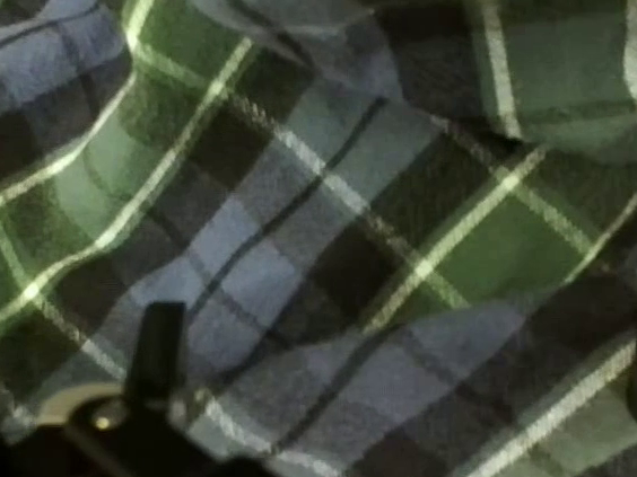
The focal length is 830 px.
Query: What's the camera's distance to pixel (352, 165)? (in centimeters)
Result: Roughly 21.4 cm
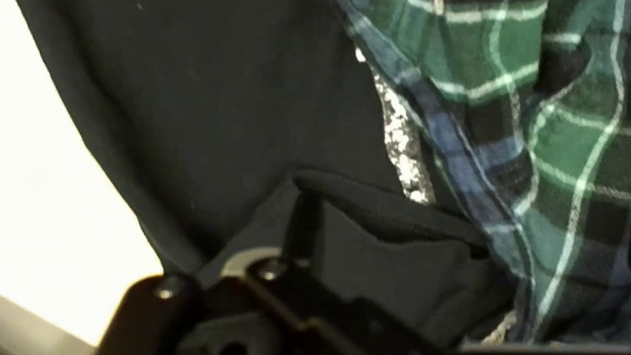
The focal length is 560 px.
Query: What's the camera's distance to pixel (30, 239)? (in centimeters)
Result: Roughly 36.2 cm
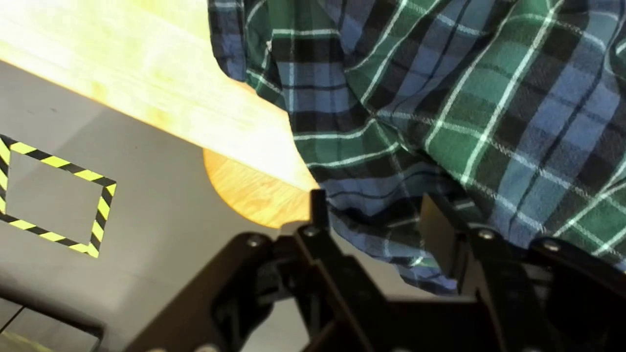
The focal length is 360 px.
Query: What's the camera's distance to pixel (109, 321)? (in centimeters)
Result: Roughly 198.4 cm
